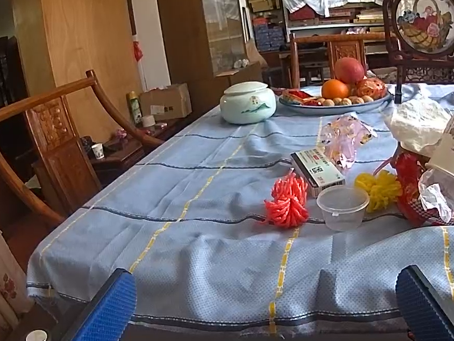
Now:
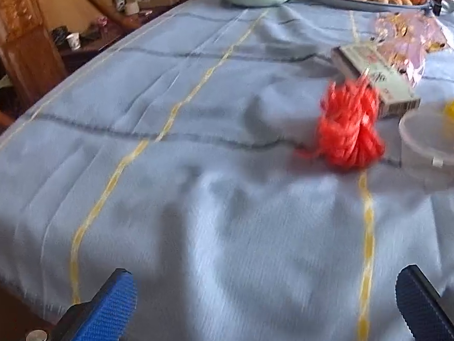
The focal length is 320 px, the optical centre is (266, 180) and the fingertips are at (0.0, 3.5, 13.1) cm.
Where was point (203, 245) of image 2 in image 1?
[199, 266]
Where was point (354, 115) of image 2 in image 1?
[286, 196]
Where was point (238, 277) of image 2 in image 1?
[216, 279]
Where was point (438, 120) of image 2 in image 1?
[349, 190]
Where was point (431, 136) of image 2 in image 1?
[339, 201]
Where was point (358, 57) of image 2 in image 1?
[306, 158]
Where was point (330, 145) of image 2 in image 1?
[271, 214]
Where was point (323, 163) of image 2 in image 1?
[273, 226]
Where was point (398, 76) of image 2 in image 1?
[333, 166]
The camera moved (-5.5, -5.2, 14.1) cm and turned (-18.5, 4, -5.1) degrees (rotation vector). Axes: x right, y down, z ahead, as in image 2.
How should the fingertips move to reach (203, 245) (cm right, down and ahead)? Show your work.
Same point in image 1: (199, 266)
Lens distortion: small
Without the rotation = (199, 266) rotated by (18.5, -4, 5.1) degrees = (175, 154)
Shift in y = 154 − 245 = -91 px
Pixels from centre = 154 − 180 = -26 px
Depth = (focal length × move down − pixels from centre × move ahead) ÷ shift = (320 × (-5.2) − (-26) × 14.1) ÷ (-91) = (-1664 − (-366.6)) ÷ (-91) = -1297.4 ÷ (-91) = 14.3 cm
Right of the camera ≈ -2.9 cm
Down from the camera ≈ 3.0 cm
Offset = (right, down, depth) − fingertips = (-2.9, 3.0, 14.3) − (0.0, 3.5, 13.1) = (-2.9, -0.5, 1.2) cm
Between the fingers? maybe
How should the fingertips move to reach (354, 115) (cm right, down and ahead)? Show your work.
Same point in image 1: (286, 196)
Lens distortion: small
Without the rotation = (286, 196) rotated by (18.5, -4, 5.1) degrees = (267, 91)
Shift in x = 267 − 354 = -87 px
Pixels from centre = 267 − 266 = 1 px
Depth = (focal length × move right − pixels from centre × move ahead) ÷ shift = (320 × (-5.5) − 1 × 14.1) ÷ (-87) = (-1760 − 14.1) ÷ (-87) = -1774.1 ÷ (-87) = 20.4 cm
Right of the camera ≈ 5.8 cm
Down from the camera ≈ -4.3 cm
Offset = (right, down, depth) − fingertips = (5.8, -4.3, 20.4) − (0.0, 3.5, 13.1) = (5.8, -7.8, 7.3) cm
Between the fingers? no
